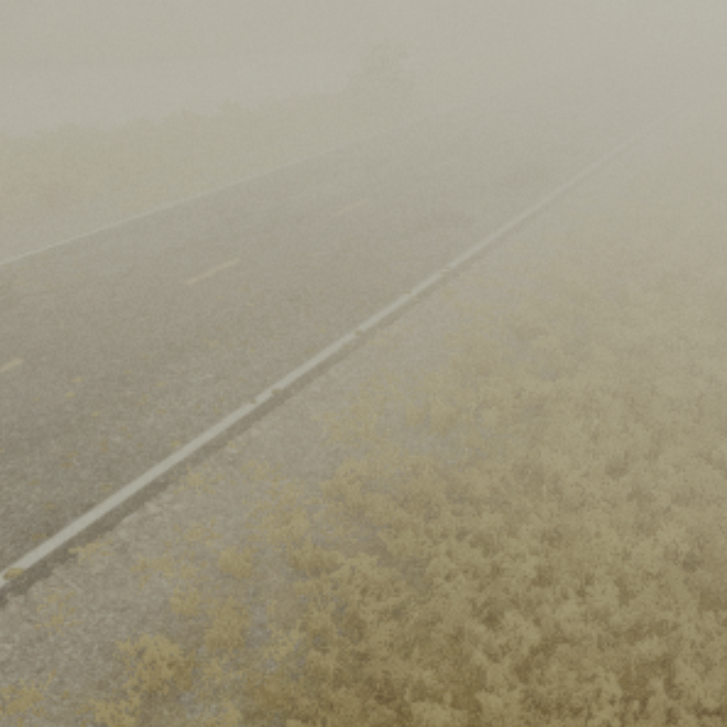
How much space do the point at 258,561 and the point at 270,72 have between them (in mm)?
31866

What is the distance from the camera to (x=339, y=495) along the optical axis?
11085mm

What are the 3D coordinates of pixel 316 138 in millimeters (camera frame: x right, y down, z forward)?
(-1358, -7492, 26688)

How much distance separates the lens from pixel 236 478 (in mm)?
11424

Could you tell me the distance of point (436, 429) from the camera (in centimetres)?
1240

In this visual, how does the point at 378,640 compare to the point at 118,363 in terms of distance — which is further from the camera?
the point at 118,363

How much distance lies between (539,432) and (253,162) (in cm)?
1465

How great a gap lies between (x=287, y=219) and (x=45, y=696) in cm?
1298

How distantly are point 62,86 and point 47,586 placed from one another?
27.3 meters

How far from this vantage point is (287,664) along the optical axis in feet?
28.7

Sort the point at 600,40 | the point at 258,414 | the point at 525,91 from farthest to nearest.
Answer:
the point at 600,40, the point at 525,91, the point at 258,414

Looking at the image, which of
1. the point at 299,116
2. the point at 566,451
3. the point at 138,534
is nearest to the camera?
the point at 138,534

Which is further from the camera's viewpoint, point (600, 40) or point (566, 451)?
point (600, 40)

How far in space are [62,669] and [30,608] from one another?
997 mm

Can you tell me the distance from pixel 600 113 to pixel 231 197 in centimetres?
1797

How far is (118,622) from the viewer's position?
9264 mm

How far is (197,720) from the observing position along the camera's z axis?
26.8 ft

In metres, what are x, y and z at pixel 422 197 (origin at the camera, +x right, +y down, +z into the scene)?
(1.71, -4.52, 21.27)

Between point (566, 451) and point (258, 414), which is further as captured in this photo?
point (258, 414)

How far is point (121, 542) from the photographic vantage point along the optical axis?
10.3 metres
